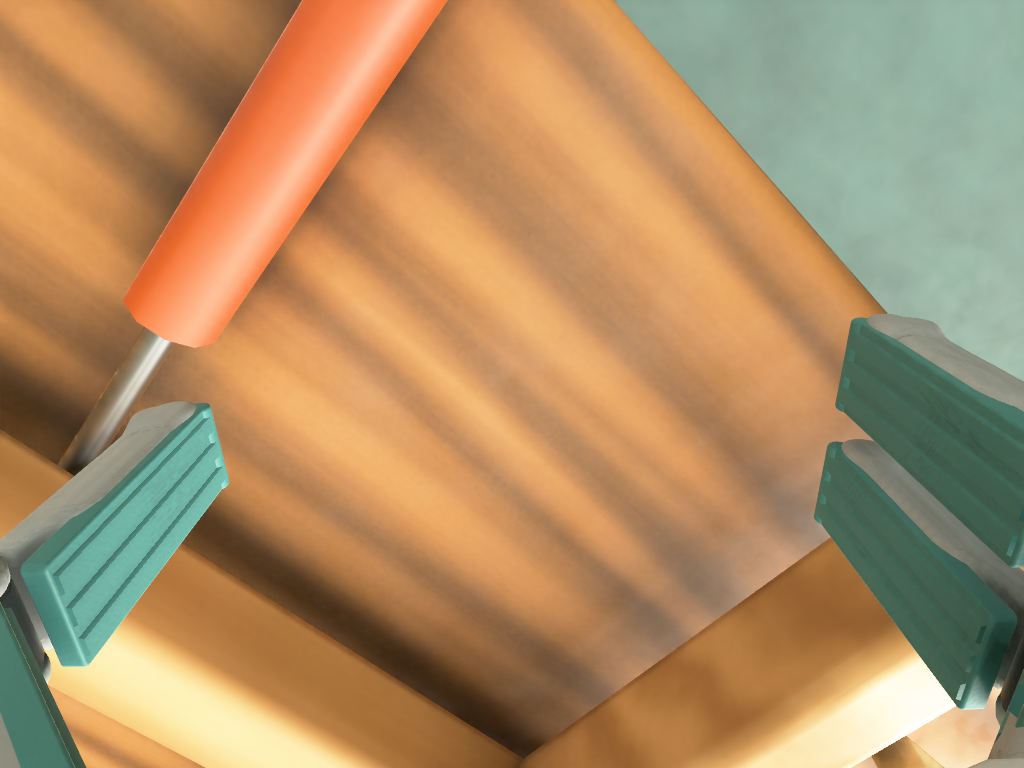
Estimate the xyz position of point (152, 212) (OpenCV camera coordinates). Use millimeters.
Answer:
(-109, -52, 198)

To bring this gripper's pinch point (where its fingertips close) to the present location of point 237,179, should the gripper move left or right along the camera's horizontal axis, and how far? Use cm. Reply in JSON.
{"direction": "left", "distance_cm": 7.3}

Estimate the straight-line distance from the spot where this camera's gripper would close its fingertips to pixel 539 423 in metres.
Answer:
0.099

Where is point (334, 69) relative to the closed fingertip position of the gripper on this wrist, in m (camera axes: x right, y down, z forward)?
(-0.045, -0.086, 0.028)

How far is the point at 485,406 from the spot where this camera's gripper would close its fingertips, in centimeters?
9.6

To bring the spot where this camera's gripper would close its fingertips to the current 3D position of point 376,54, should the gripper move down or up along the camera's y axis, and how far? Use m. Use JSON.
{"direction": "up", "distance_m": 0.090}

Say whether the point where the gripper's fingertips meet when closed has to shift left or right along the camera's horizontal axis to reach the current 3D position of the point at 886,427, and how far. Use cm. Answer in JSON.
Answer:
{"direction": "right", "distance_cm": 6.0}

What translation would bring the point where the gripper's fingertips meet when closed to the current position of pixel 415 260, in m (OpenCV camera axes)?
(-0.032, -0.048, 0.075)

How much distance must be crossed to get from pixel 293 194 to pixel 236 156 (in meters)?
0.016

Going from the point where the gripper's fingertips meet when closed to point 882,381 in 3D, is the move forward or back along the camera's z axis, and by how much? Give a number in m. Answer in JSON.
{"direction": "back", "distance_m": 0.019}

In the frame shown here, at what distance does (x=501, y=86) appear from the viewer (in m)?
0.184

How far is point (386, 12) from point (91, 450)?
0.163m

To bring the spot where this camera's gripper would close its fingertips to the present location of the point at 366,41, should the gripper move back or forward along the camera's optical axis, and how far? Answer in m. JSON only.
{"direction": "forward", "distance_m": 0.027}

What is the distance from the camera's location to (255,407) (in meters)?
0.226

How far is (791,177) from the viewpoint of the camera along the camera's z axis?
0.946m

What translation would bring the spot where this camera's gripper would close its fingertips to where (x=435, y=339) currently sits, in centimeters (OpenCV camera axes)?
(-2.7, -2.4, 8.5)

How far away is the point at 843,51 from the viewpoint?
879 mm

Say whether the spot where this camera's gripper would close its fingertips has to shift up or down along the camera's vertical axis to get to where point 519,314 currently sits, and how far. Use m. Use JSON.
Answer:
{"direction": "up", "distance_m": 0.032}

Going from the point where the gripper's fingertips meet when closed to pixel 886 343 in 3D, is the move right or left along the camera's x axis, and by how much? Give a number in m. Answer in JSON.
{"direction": "right", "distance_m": 0.060}

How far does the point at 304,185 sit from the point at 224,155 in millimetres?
21
